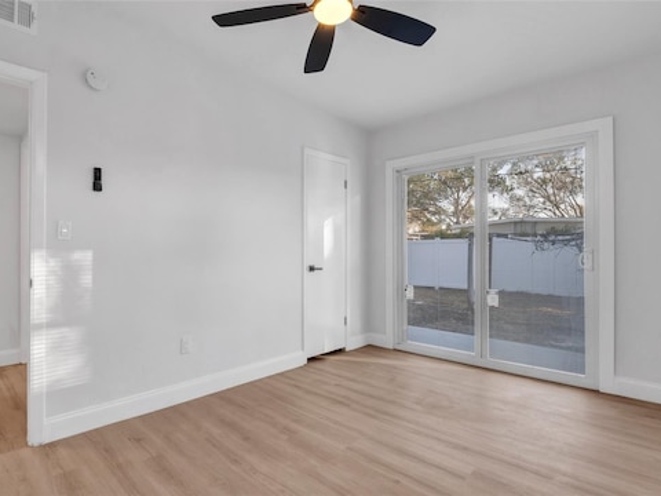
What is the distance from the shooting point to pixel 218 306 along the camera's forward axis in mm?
3112

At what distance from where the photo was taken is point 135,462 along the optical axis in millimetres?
2006

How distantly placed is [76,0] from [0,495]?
2.72m

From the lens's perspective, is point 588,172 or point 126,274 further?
point 588,172

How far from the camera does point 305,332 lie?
12.7 feet

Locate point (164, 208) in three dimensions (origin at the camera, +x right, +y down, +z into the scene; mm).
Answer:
(-1198, -282, 2749)

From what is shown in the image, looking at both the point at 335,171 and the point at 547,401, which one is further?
the point at 335,171

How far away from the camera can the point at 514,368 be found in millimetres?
3777

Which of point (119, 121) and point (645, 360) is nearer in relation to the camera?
point (119, 121)

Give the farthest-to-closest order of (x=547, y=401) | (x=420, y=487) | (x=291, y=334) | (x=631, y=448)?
(x=291, y=334) → (x=547, y=401) → (x=631, y=448) → (x=420, y=487)

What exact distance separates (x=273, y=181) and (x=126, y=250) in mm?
1488

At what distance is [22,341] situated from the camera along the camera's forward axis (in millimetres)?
3680

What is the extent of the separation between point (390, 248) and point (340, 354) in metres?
1.31

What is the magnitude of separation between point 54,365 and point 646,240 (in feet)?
13.6

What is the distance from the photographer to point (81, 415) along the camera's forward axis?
2301mm

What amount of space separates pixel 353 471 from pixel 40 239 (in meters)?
2.14

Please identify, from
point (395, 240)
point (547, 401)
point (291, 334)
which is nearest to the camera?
point (547, 401)

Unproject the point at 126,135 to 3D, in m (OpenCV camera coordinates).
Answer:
(-1.37, -0.75, 2.53)

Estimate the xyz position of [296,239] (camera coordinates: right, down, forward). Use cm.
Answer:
(-34, -9, 382)

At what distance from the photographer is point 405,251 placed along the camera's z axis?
181 inches

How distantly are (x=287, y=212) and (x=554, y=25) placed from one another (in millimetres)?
2386

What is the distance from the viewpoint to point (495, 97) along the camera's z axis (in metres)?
3.85

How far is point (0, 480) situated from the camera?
1783 millimetres
